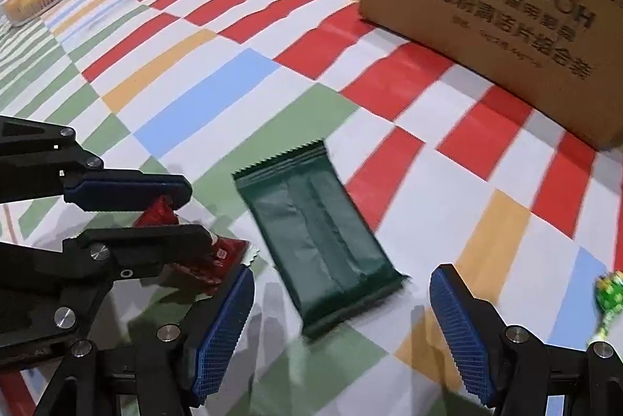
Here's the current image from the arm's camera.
What's the camera's distance to the green pack seen at x=331, y=263? Report lengths in inches.
About 5.5 in from the camera.

How wide must the gripper open to fit around the green pack seen at x=331, y=263? Report lengths in inches.
I'd say 1.8 in.

